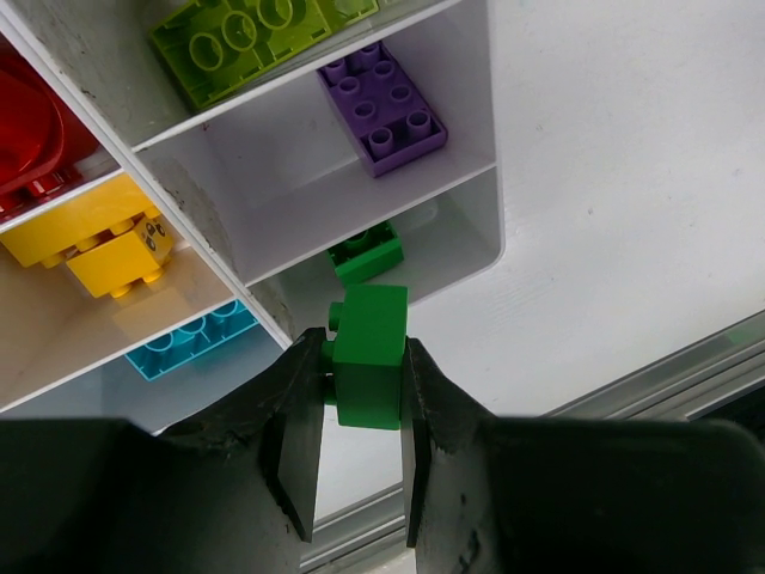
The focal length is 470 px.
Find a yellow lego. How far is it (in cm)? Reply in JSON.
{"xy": [136, 254], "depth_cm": 19.6}
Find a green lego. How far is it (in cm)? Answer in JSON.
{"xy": [373, 251], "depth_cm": 20.6}
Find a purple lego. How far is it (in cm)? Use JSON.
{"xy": [395, 128], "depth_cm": 18.5}
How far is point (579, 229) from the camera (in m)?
0.28
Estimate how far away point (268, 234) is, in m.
0.18
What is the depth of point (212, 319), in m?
0.21
